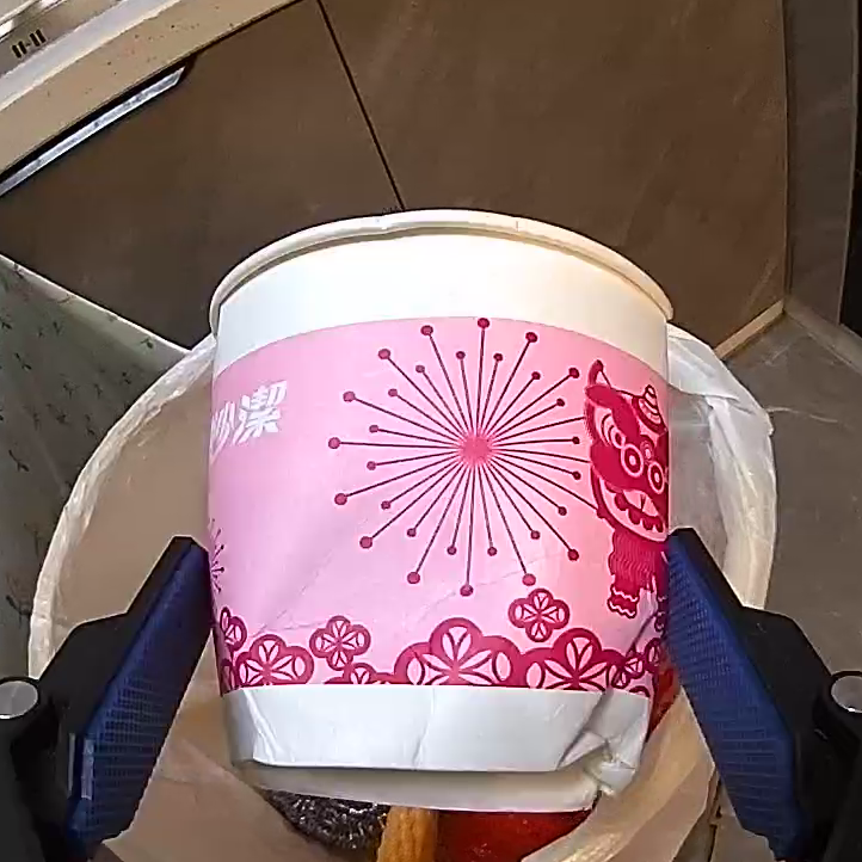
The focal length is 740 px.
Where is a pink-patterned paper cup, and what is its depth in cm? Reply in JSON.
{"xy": [439, 395], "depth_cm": 10.6}
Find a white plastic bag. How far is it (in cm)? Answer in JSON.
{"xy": [201, 838], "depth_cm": 18.8}
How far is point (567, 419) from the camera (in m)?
0.108
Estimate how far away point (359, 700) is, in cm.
9.2
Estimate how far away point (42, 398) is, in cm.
39.3
